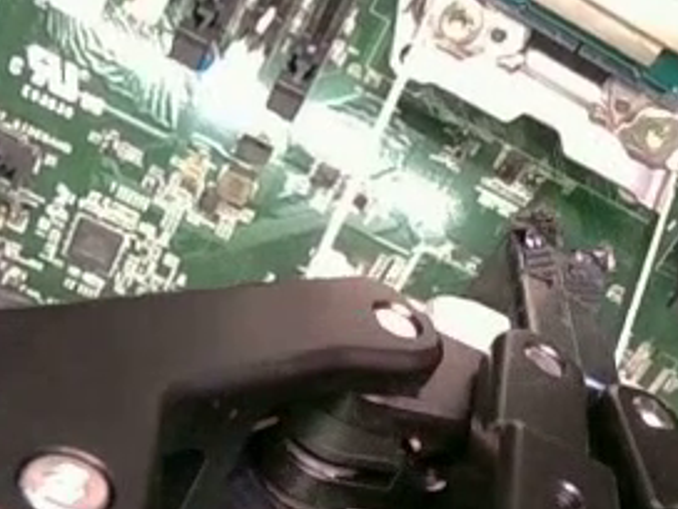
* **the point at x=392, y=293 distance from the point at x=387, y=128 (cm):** 10.0
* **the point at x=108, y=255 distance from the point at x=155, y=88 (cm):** 4.2
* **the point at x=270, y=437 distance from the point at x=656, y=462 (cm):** 4.5
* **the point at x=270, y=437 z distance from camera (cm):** 11.0
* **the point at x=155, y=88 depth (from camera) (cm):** 21.9
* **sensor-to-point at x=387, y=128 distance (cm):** 21.5
